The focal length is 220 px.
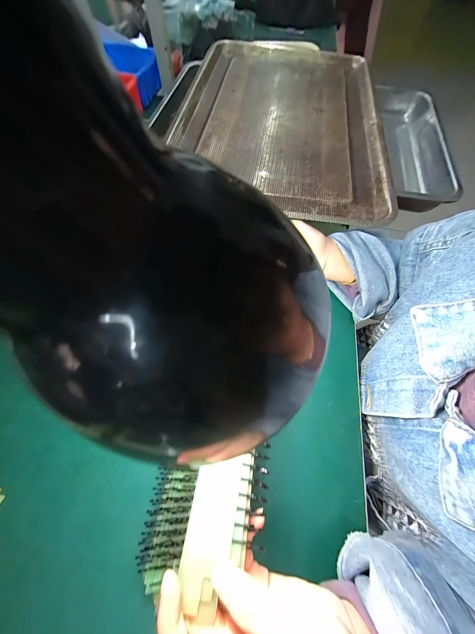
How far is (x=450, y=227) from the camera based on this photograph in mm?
259

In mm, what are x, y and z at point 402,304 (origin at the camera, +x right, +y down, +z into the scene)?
(221, -17, 291)

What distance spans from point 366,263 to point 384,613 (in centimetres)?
30.6

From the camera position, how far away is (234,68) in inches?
19.56

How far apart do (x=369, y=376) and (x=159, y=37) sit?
0.80m

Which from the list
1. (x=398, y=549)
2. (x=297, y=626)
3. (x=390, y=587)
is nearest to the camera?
(x=297, y=626)

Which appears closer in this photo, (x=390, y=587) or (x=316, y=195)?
(x=390, y=587)

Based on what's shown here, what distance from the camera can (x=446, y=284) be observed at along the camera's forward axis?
234 mm

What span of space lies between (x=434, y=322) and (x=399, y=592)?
21.1 cm

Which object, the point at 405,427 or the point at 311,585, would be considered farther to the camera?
the point at 405,427

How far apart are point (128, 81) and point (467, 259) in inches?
27.86

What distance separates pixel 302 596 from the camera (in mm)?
147

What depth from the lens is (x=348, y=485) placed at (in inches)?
9.63

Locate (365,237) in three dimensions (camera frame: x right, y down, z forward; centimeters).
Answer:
(17.8, -11.0, 30.3)

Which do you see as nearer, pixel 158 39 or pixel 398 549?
pixel 398 549

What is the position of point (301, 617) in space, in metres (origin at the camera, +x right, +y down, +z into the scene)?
(0.040, 0.184, 0.134)

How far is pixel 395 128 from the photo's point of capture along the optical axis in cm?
55.2

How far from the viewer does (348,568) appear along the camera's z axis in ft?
0.61

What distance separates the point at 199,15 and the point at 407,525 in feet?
4.72

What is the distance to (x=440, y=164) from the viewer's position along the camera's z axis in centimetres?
43.6

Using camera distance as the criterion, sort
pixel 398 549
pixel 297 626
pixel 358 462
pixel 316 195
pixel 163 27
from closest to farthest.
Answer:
pixel 297 626
pixel 398 549
pixel 358 462
pixel 316 195
pixel 163 27

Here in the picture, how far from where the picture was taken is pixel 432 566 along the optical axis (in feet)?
0.66

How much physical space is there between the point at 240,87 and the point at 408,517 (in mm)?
821
